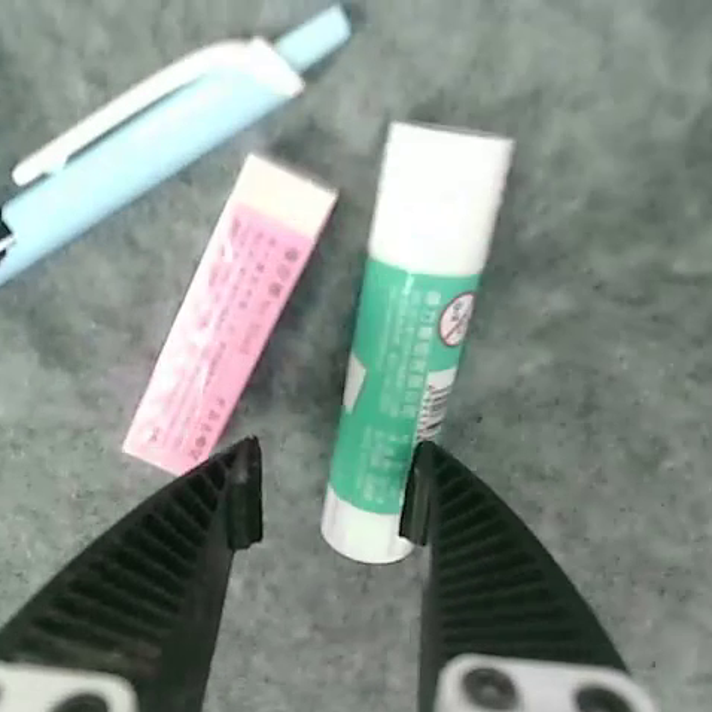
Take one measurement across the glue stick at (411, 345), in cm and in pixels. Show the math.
Real span ≈ 2.0 cm
Edges: (353, 334), (461, 355)
Apparent span = sqrt((461 - 353)^2 + (355 - 334)^2) = 110 px
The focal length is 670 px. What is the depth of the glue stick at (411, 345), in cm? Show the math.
Distance = focal length * real span / apparent span = 670 * 2.0 / 110 = 12.2 cm
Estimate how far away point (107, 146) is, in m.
0.11
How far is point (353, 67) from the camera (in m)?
0.11
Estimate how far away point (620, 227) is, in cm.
12.1
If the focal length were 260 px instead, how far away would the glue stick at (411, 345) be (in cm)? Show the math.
Distance = focal length * real span / apparent span = 260 * 2.0 / 110 = 4.7 cm
